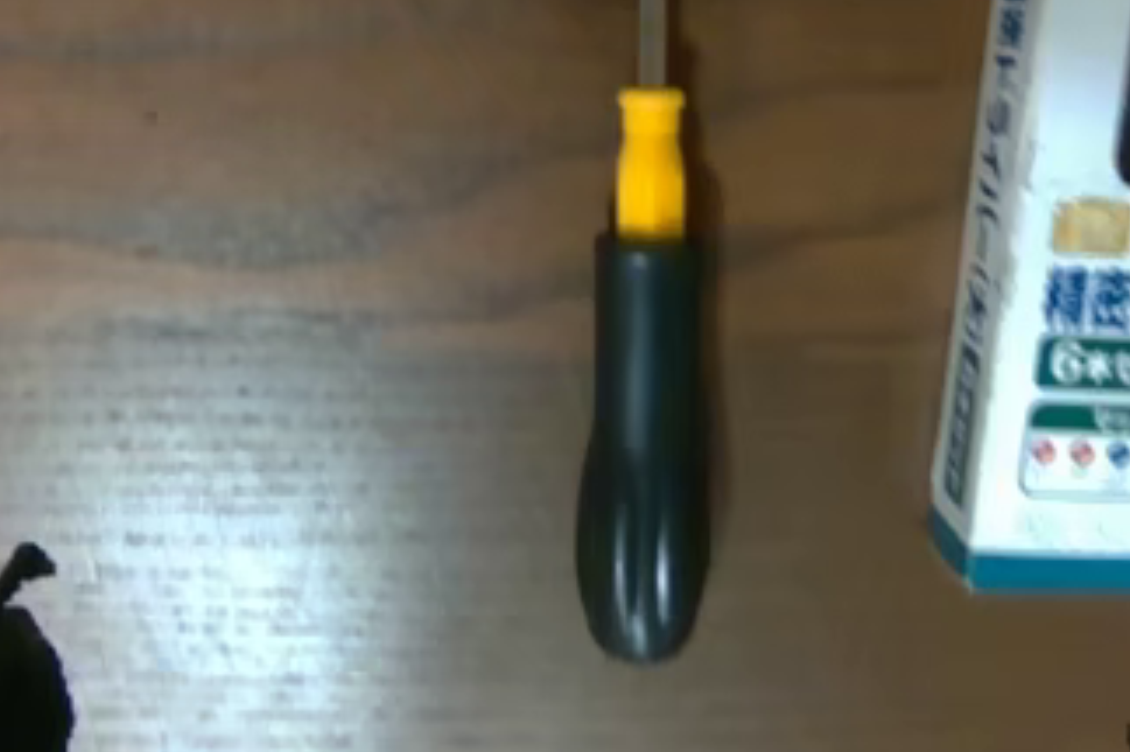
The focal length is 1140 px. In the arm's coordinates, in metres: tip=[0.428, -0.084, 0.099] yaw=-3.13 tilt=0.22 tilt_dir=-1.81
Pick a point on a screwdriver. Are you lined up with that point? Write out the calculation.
Screwdriver: at (641, 522)
Going straight down, the gripper lands at: (562, 356)
Offset right in the picture ≈ 0.014 m
Offset up in the picture ≈ -0.025 m
Picture right, in the arm's axes = (cos(yaw), sin(yaw)) = (cos(-3.13), sin(-3.13)) = (-1.000, -0.012)
Picture up, in the arm's axes = (-sin(yaw), cos(yaw)) = (0.012, -1.000)
Move = offset right × picture right + offset up × picture up = 0.014 × (-1.000, -0.012) + (-0.025) × (0.012, -1.000) = (-0.014, 0.025) m
Target = tip + move = (0.428, -0.084) + (-0.014, 0.025) = (0.414, -0.059) m
Length of the move = √((-0.014)² + 0.025²) = 0.029 m
Lined up (within 0.02 m)? 0.029 ≥ 0.02, so no
